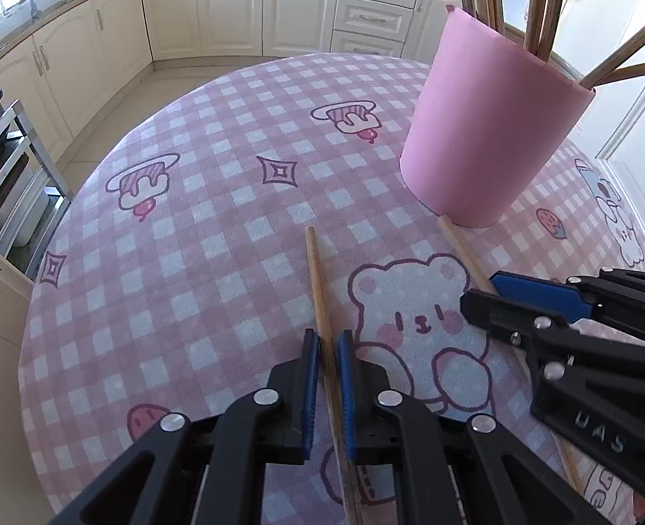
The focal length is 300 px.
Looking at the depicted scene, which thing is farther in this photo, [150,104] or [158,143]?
[150,104]

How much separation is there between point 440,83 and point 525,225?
0.117 metres

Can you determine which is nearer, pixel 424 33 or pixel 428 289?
pixel 428 289

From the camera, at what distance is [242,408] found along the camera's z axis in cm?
7.5

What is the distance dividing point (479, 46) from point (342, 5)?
1673 mm

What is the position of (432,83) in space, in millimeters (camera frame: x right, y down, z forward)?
(55, -91, 127)

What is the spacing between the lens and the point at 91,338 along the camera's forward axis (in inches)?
4.50

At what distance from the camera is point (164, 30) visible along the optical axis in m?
1.293

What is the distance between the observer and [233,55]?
1.513 metres

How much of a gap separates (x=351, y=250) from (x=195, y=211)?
0.286 ft

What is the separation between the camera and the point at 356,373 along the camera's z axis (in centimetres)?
9.4

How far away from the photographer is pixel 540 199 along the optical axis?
0.191 m

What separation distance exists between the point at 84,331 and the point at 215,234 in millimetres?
88

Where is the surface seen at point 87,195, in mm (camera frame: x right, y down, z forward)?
(-159, -45, 155)

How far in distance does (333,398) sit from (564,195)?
9.99 inches

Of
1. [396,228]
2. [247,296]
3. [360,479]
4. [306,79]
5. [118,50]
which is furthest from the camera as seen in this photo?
[118,50]

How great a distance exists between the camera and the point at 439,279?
5.84 inches

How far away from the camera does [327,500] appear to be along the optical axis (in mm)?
94

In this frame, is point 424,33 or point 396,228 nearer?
point 396,228

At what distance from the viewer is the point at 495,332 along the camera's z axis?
0.114 m

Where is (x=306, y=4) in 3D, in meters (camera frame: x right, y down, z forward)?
(-0.096, -1.387, 1.187)

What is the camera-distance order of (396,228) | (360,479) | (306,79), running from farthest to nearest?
(306,79) → (396,228) → (360,479)

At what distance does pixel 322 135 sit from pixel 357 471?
194mm
